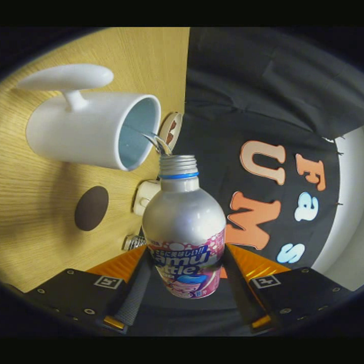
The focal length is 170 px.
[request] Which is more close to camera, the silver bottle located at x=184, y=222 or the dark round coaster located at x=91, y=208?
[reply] That's the silver bottle.
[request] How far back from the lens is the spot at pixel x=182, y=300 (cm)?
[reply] It's 72.7 centimeters away.
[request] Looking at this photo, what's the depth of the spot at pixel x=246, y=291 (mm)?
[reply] Estimated at 69 millimeters.
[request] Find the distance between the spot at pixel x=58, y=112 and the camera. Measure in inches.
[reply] Its depth is about 3.4 inches.
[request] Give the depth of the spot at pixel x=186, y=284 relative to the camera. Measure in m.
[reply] The camera is 0.114 meters from the spot at pixel x=186, y=284.
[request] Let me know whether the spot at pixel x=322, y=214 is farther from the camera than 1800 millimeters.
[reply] No
